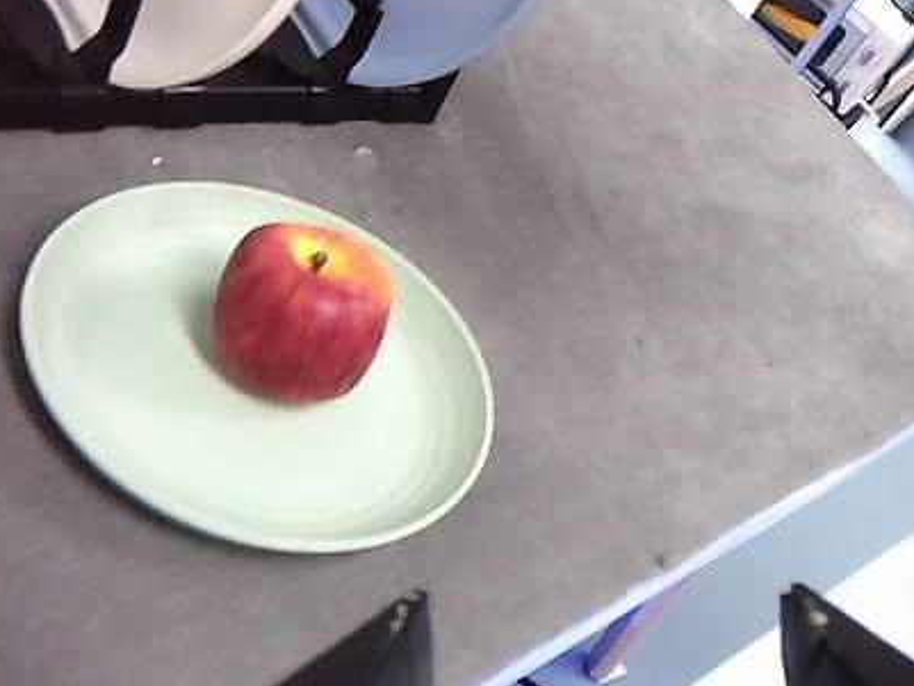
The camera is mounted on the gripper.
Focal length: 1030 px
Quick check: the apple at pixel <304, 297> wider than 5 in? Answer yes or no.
No
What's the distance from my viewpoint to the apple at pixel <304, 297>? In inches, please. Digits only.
16.2
